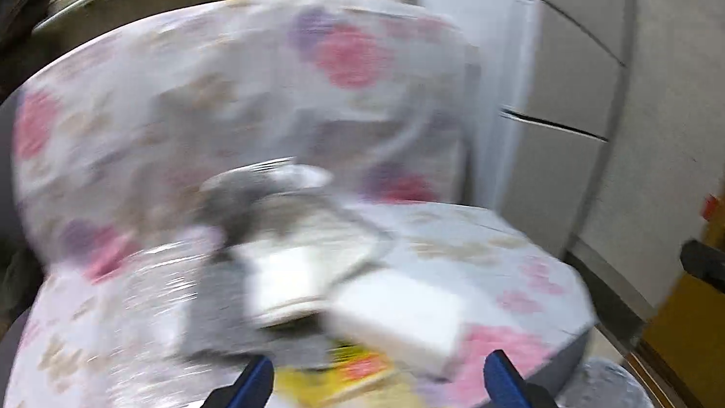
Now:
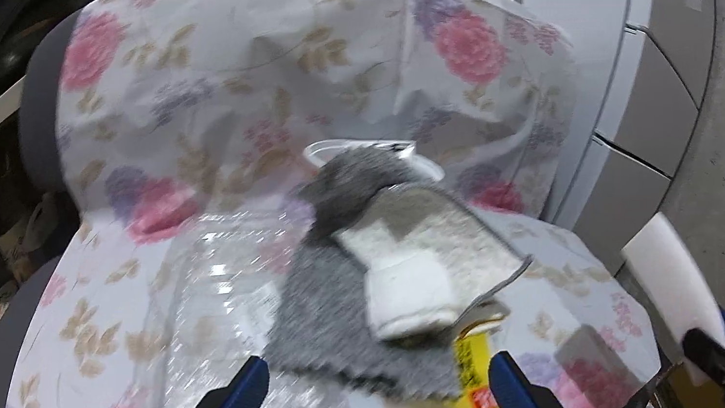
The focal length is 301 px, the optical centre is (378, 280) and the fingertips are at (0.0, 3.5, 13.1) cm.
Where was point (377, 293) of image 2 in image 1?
[254, 290]
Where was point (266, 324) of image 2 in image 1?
[180, 328]
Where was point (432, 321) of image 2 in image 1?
[298, 306]
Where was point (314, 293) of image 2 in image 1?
[208, 297]
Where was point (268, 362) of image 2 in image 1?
[179, 356]
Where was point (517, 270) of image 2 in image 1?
[377, 251]
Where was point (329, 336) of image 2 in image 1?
[215, 328]
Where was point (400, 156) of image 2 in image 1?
[268, 172]
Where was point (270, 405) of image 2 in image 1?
[180, 389]
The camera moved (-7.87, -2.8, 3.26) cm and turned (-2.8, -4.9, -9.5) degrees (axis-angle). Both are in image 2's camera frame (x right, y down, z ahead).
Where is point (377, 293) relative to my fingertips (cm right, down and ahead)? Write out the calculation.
Same point in image 1: (254, 290)
Lens distortion: too large to triangulate
Estimated depth ≈ 19.5 cm
Right of the camera = (x − centre x) × depth ÷ focal length = (377 − 378) × 19.5 ÷ 301 = -0.1 cm
Down from the camera = (y − centre y) × depth ÷ focal length = (293 − 280) × 19.5 ÷ 301 = 0.8 cm
From the fingertips = (right, down, depth) − fingertips = (-0.1, 0.8, 19.5) − (0.0, 3.5, 13.1) = (-0.1, -2.7, 6.4) cm
Between the fingers? no
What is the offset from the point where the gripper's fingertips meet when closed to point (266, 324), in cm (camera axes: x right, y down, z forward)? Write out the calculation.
Same point in image 1: (180, 328)
Lens distortion: too large to triangulate
Estimated depth ≈ 21.0 cm
Right of the camera ≈ -8.3 cm
Down from the camera ≈ 3.3 cm
From the fingertips = (right, down, depth) − fingertips = (-8.3, 3.3, 21.0) − (0.0, 3.5, 13.1) = (-8.3, -0.2, 7.9) cm
Between the fingers? no
